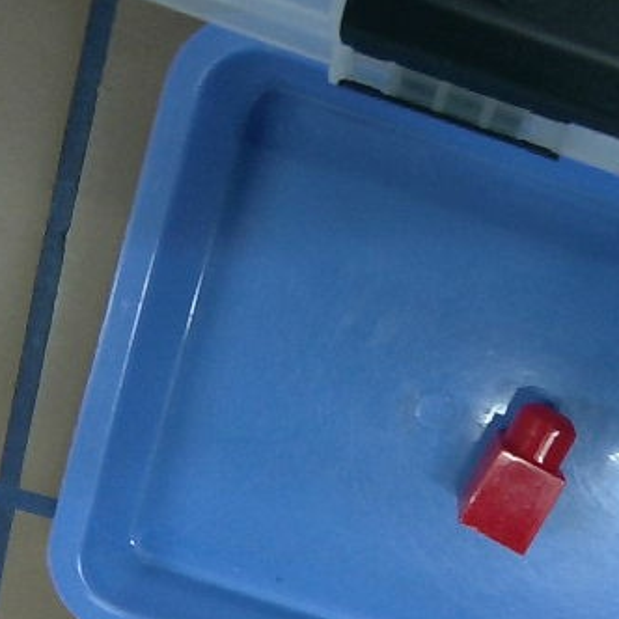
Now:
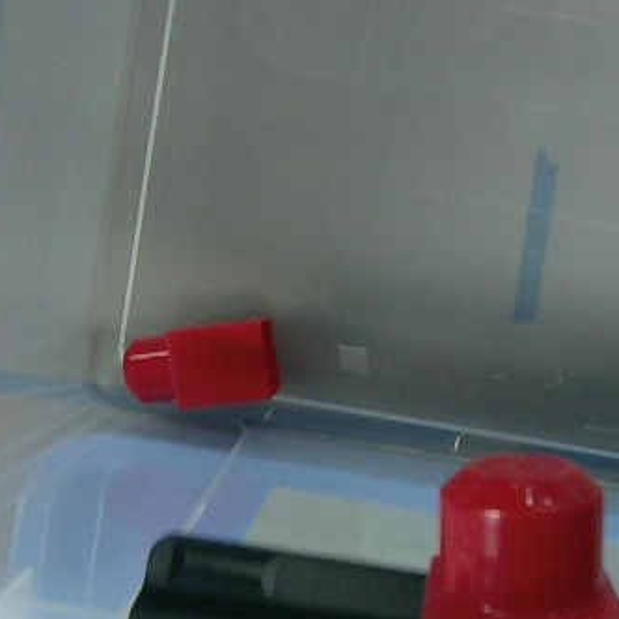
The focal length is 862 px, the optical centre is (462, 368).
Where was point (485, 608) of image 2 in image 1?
moved
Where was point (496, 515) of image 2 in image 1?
moved
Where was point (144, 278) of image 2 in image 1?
out of view
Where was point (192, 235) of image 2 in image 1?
out of view
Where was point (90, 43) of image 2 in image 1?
out of view
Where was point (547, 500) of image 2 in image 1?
moved
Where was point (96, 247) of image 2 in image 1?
out of view
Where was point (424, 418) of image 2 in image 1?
hidden
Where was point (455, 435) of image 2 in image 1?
out of view
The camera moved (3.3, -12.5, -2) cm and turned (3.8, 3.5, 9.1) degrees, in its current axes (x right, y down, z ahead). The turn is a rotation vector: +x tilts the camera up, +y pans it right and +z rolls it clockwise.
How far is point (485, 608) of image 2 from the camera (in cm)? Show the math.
Match in image 1: it moved, so can't triangulate
Depth ≈ 13.3 cm
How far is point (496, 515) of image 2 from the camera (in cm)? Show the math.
Match in image 1: it moved, so can't triangulate
Depth ≈ 13.2 cm
